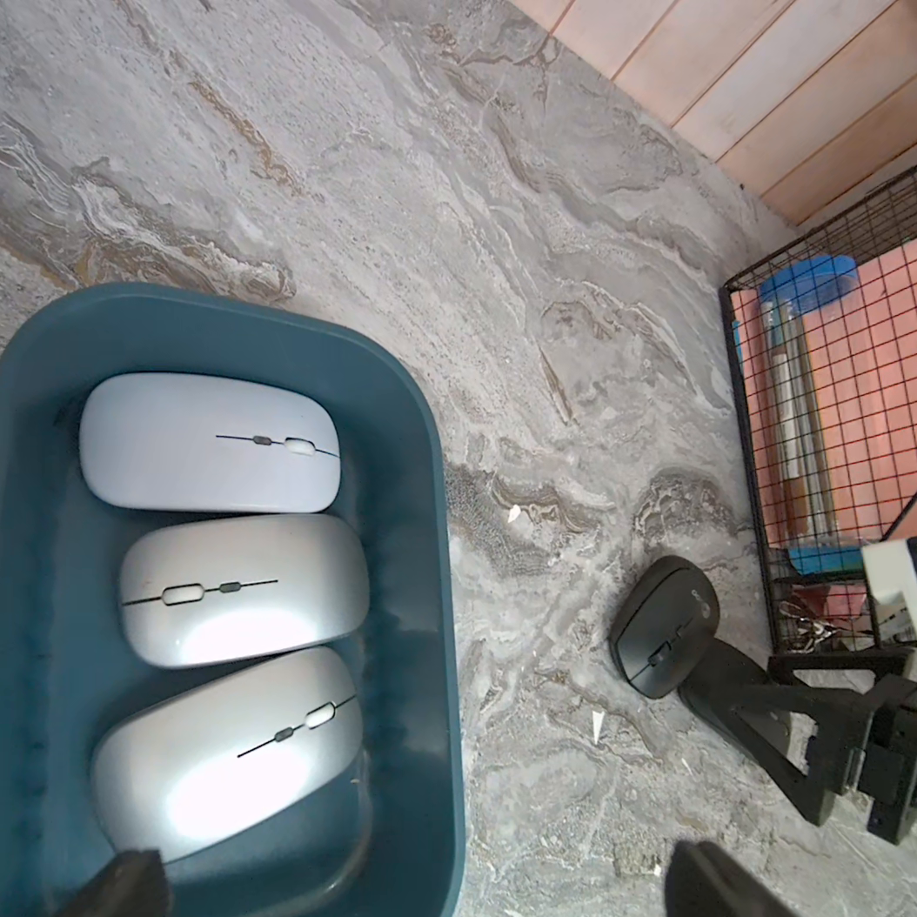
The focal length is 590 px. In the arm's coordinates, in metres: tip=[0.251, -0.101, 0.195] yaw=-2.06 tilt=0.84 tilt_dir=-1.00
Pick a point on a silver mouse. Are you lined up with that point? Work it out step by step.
Silver mouse: pixel (243, 745)
Where the gripper would land if lowered vertically: (223, 758)
Error right in the image: about 0.007 m
Error up in the image: about 0.005 m
Image right, in the arm's axes = (cos(yaw), sin(yaw)) = (cos(-2.06), sin(-2.06)) = (-0.470, -0.883)
Image up, in the arm's axes = (-sin(yaw), cos(yaw)) = (0.883, -0.470)
Move = error right * image right + error up * image up = 0.007 * (-0.470, -0.883) + 0.005 * (0.883, -0.470) = (0.001, -0.009) m
Target = tip + move = (0.251, -0.101) + (0.001, -0.009) = (0.252, -0.110) m
Length of the move = sqrt(0.001^2 + (-0.009)^2) = 0.009 m
Lined up (within 0.02 m)? 0.009 < 0.02, so yes
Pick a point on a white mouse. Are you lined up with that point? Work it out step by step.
White mouse: pixel (184, 440)
Where the gripper would land if lowered vertically: (223, 758)
Error right in the image: about -0.025 m
Error up in the image: about 0.121 m
Image right, in the arm's axes = (cos(yaw), sin(yaw)) = (cos(-2.06), sin(-2.06)) = (-0.470, -0.883)
Image up, in the arm's axes = (-sin(yaw), cos(yaw)) = (0.883, -0.470)
Move = error right * image right + error up * image up = -0.025 * (-0.470, -0.883) + 0.121 * (0.883, -0.470) = (0.119, -0.035) m
Target = tip + move = (0.251, -0.101) + (0.119, -0.035) = (0.370, -0.136) m
Length of the move = sqrt(0.119^2 + (-0.035)^2) = 0.124 m
Lined up (within 0.02 m)? 0.124 >= 0.02, so no
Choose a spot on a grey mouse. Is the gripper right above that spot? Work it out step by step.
Grey mouse: pixel (666, 621)
Where the gripper would land if lowered vertically: (223, 758)
Error right in the image: about 0.264 m
Error up in the image: about 0.061 m
Image right, in the arm's axes = (cos(yaw), sin(yaw)) = (cos(-2.06), sin(-2.06)) = (-0.470, -0.883)
Image up, in the arm's axes = (-sin(yaw), cos(yaw)) = (0.883, -0.470)
Move = error right * image right + error up * image up = 0.264 * (-0.470, -0.883) + 0.061 * (0.883, -0.470) = (-0.070, -0.262) m
Target = tip + move = (0.251, -0.101) + (-0.070, -0.262) = (0.181, -0.363) m
Length of the move = sqrt((-0.070)^2 + (-0.262)^2) = 0.271 m
Lined up (within 0.02 m)? 0.271 >= 0.02, so no
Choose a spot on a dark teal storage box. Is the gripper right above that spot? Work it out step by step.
Dark teal storage box: pixel (312, 911)
Where the gripper would land if lowered vertically: (223, 758)
Error right in the image: about 0.047 m
Error up in the image: about -0.065 m
Image right, in the arm's axes = (cos(yaw), sin(yaw)) = (cos(-2.06), sin(-2.06)) = (-0.470, -0.883)
Image up, in the arm's axes = (-sin(yaw), cos(yaw)) = (0.883, -0.470)
Move = error right * image right + error up * image up = 0.047 * (-0.470, -0.883) + (-0.065) * (0.883, -0.470) = (-0.079, -0.011) m
Target = tip + move = (0.251, -0.101) + (-0.079, -0.011) = (0.172, -0.112) m
Length of the move = sqrt((-0.079)^2 + (-0.011)^2) = 0.080 m
Lined up (within 0.02 m)? 0.080 >= 0.02, so no
